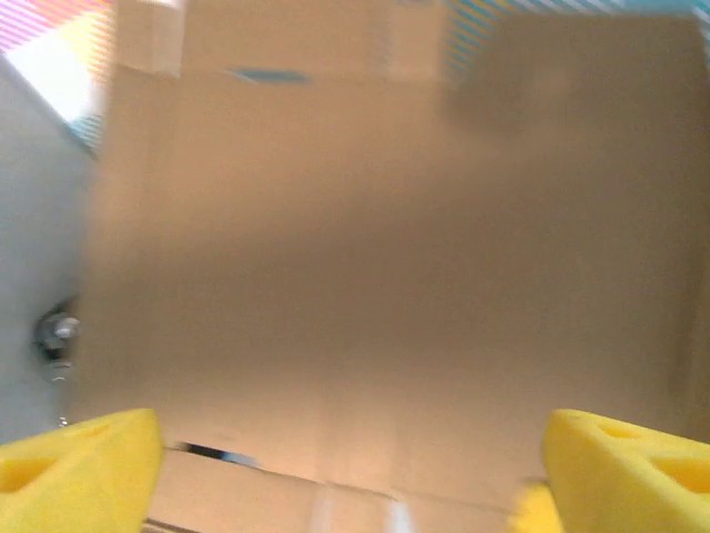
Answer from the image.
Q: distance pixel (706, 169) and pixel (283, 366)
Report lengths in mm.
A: roughly 275 millimetres
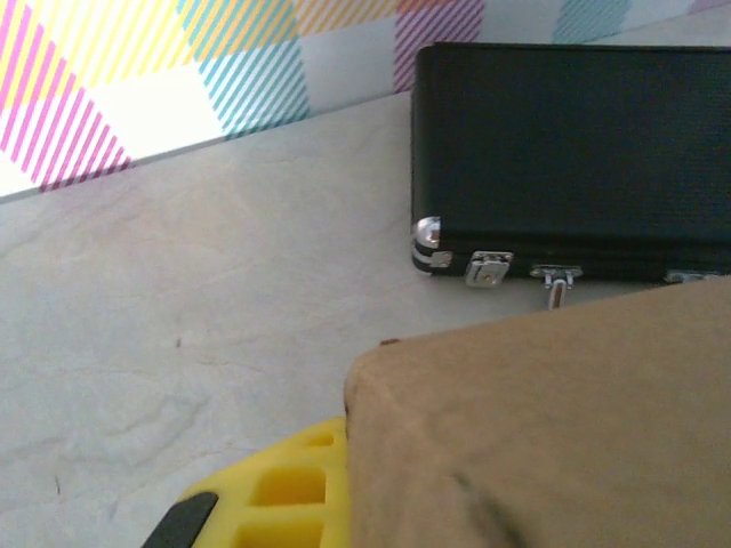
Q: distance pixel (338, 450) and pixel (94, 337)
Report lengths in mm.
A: roughly 324 millimetres
